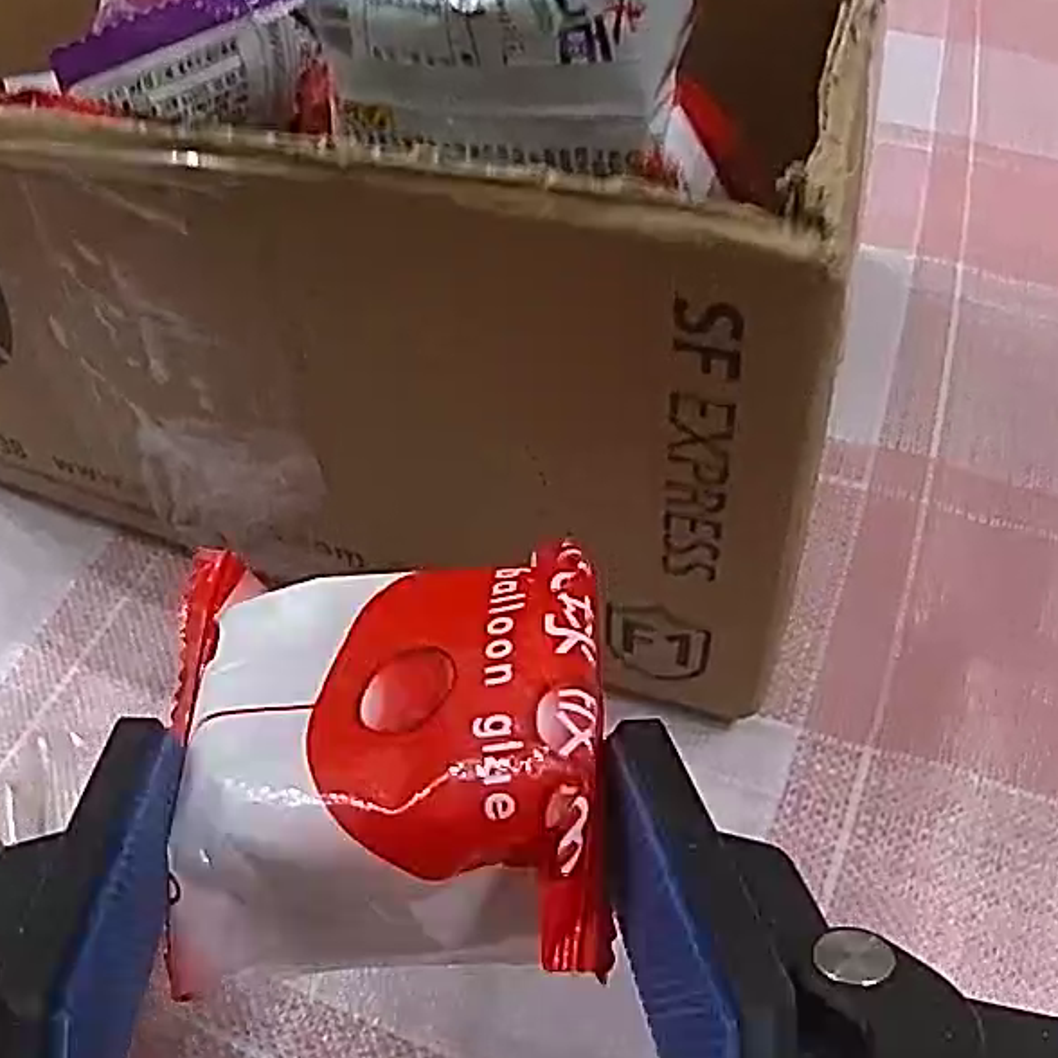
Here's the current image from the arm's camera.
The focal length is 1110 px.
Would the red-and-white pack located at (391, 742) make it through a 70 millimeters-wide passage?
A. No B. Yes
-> B.
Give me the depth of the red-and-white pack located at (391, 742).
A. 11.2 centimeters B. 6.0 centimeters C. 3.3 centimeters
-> A.
